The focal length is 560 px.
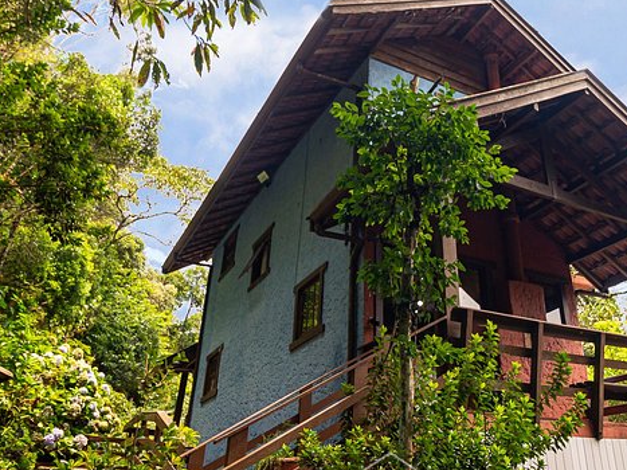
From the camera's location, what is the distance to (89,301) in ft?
56.3

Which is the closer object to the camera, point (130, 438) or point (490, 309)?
point (130, 438)

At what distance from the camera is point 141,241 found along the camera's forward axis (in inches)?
1101

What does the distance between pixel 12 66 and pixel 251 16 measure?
140 inches

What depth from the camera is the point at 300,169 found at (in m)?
9.97

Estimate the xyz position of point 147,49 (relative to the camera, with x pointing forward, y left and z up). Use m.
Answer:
(4.00, 1.11, 1.27)

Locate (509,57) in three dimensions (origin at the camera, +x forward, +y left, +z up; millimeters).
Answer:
(9689, -3528, 3209)

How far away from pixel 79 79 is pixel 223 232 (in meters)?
8.74

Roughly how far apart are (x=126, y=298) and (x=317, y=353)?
1446cm

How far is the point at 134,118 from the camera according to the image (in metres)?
23.0

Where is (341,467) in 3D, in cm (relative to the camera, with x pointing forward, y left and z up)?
(307, -16, -127)

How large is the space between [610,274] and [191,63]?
9293mm

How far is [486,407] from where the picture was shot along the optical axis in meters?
3.28

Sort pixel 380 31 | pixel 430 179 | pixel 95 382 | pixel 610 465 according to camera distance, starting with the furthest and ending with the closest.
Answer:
pixel 95 382, pixel 380 31, pixel 610 465, pixel 430 179

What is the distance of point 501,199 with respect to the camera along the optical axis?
3429mm

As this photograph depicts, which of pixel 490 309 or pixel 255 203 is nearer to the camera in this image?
pixel 490 309

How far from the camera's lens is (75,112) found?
20.5ft

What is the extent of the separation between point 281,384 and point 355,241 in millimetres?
3059

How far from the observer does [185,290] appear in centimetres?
3541

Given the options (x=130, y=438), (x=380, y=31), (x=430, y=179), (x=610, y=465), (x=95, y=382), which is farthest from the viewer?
(x=95, y=382)

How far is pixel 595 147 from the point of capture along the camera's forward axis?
7879mm

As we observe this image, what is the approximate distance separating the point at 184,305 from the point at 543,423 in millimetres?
31508
